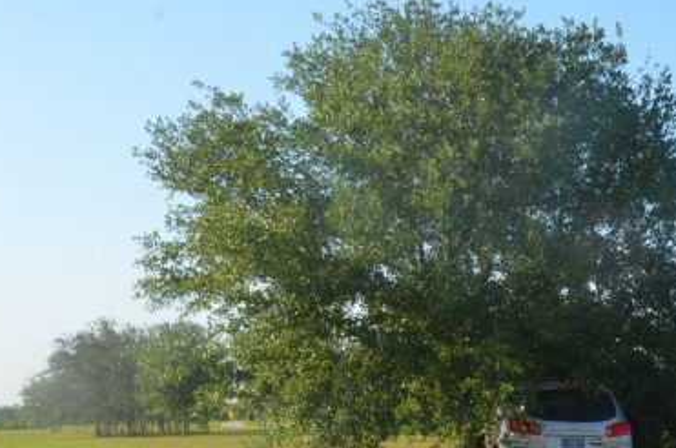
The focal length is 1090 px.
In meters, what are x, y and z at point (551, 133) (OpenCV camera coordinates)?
(3.30, -1.40, 16.77)

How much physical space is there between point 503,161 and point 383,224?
2358mm

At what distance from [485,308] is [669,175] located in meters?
3.93

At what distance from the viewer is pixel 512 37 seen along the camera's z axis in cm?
1811

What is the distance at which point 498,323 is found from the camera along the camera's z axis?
17274 mm

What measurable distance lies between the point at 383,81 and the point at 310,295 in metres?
3.67

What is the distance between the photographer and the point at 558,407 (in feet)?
56.1

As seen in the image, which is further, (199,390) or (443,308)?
(199,390)

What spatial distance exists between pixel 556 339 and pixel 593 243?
231 centimetres

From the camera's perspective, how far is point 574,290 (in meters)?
17.8

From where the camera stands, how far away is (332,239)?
17589mm

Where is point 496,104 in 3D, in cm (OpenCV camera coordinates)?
(252, -190, 1725)

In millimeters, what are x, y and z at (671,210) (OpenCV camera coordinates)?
(5601, -234, 18059)

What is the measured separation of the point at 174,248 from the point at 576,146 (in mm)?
7204

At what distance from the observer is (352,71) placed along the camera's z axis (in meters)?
18.3

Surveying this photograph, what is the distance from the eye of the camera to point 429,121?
56.4 ft

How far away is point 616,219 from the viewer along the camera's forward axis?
18223 mm

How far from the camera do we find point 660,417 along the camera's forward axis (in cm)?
1835

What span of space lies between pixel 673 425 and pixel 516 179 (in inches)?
203
